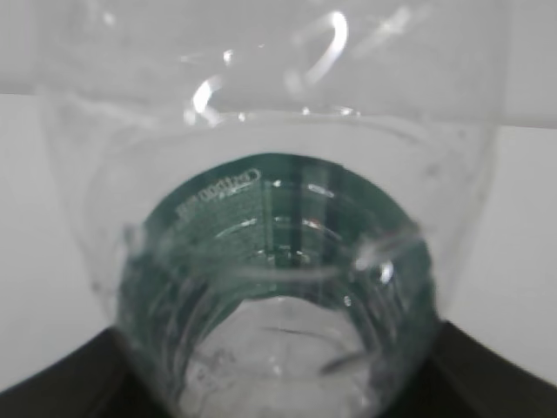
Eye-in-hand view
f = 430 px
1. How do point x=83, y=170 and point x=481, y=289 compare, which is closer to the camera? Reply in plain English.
Point x=481, y=289 is nearer.
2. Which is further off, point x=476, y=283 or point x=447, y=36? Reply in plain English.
My answer is point x=447, y=36.
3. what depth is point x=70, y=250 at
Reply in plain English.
Around 9.5 in.
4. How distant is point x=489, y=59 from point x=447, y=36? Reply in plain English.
1.6 in or so.
